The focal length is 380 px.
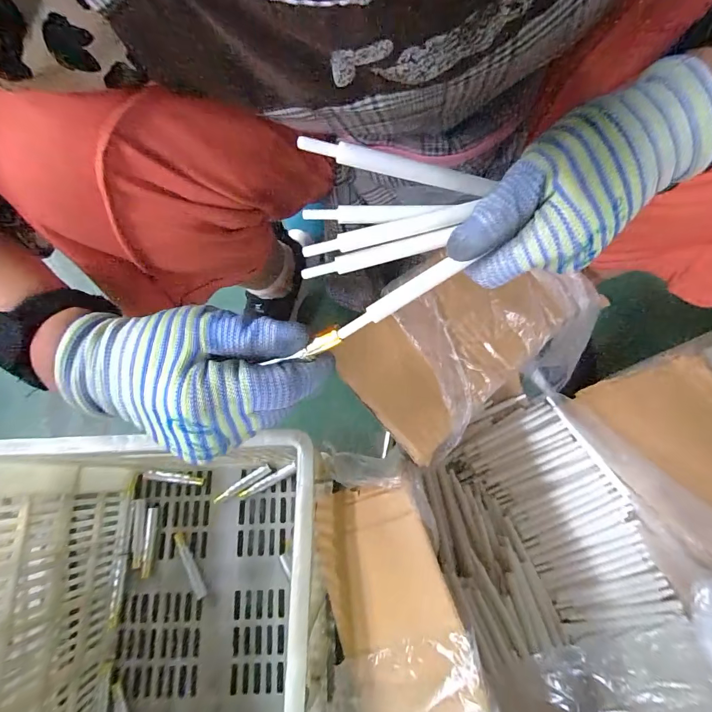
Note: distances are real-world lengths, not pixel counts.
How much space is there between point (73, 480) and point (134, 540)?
13.8cm

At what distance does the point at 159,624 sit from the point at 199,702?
0.11 metres

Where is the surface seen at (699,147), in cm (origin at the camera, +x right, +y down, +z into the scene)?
(15.9, -9.7, 17.6)

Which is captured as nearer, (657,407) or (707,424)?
(707,424)

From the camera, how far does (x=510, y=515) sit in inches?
19.29

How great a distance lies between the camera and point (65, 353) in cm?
20.0

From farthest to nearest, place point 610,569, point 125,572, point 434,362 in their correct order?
1. point 125,572
2. point 610,569
3. point 434,362

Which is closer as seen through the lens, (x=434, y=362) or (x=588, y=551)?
(x=434, y=362)

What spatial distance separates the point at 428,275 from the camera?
0.676 ft

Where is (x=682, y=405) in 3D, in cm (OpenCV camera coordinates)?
(32.6, 4.9, 37.9)

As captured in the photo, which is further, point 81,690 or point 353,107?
point 81,690

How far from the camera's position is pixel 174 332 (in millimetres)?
193

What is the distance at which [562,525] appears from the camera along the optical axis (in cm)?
48.7

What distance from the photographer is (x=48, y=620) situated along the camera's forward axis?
1.382ft

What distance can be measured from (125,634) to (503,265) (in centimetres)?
65.8

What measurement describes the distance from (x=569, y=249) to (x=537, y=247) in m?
0.01

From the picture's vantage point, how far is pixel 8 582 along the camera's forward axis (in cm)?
37.0

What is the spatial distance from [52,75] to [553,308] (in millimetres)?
364

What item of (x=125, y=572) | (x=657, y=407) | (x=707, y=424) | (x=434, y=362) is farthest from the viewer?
(x=125, y=572)

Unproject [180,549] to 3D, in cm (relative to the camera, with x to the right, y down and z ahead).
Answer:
(-24.6, 27.2, 53.2)

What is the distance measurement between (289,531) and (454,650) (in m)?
0.32

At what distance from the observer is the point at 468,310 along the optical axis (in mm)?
341

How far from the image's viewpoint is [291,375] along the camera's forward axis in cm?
19.8
